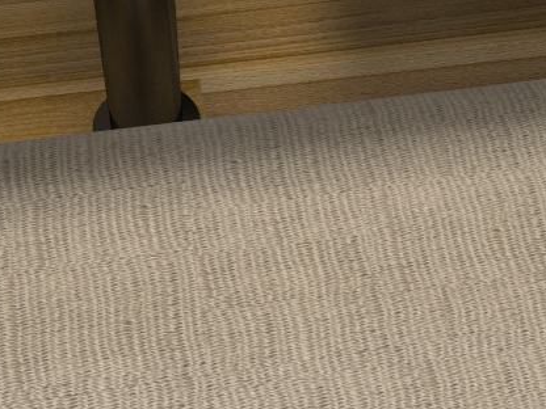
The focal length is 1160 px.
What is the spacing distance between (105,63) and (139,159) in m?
0.57

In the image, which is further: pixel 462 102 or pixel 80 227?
pixel 462 102

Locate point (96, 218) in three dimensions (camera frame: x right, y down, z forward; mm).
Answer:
(-137, 10, 916)

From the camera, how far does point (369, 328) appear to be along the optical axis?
2.93 feet

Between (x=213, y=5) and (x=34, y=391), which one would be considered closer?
(x=34, y=391)

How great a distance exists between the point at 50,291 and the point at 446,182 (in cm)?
32

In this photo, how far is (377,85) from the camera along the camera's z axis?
168 cm

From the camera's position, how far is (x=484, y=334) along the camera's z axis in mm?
897

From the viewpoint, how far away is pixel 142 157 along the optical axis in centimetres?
94

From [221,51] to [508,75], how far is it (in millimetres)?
426

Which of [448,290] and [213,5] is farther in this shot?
[213,5]

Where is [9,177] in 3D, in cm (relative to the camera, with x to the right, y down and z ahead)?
(-21, -2, 93)

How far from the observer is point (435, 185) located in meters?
0.94

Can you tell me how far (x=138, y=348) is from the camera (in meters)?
0.88

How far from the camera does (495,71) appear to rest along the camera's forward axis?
1.70m

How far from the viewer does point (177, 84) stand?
5.04ft

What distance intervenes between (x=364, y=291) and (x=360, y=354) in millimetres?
49

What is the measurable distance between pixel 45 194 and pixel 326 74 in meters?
0.83

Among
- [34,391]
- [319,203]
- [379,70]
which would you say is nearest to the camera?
[34,391]

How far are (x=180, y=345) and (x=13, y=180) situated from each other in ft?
0.62

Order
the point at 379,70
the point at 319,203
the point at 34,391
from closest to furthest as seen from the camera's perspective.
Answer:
the point at 34,391 < the point at 319,203 < the point at 379,70

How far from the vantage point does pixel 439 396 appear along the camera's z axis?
0.88 meters

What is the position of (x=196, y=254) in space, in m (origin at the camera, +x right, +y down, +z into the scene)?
(-0.06, 0.04, 0.91)
